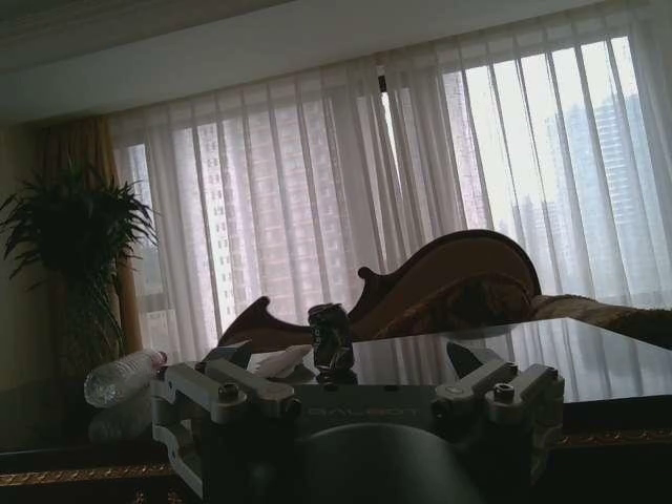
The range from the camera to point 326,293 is 2.70 meters.
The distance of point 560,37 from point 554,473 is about 2.94 meters.
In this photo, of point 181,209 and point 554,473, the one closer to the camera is point 554,473.
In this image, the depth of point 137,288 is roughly 2.96 meters.
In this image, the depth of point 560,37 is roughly 2.55 meters.
